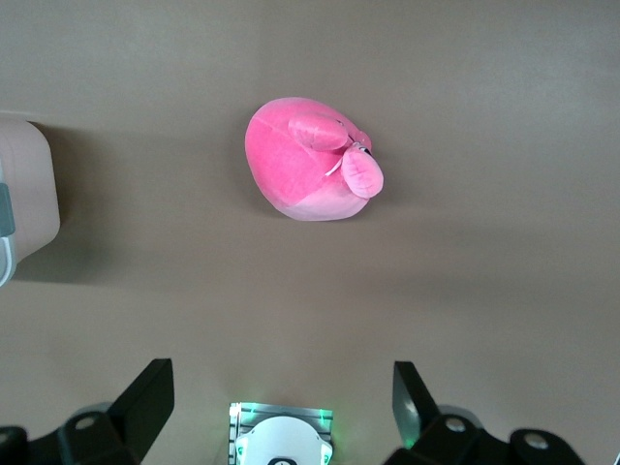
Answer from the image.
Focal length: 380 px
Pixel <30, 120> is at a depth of 55.9 centimetres.
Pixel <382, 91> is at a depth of 54.5 centimetres.
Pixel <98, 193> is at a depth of 59.2 centimetres.
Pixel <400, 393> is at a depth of 13.9 centimetres.
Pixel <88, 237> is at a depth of 61.5 centimetres.
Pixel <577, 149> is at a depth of 56.8 centimetres.
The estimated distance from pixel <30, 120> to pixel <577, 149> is 83.2 centimetres.
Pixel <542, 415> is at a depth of 71.7 centimetres.
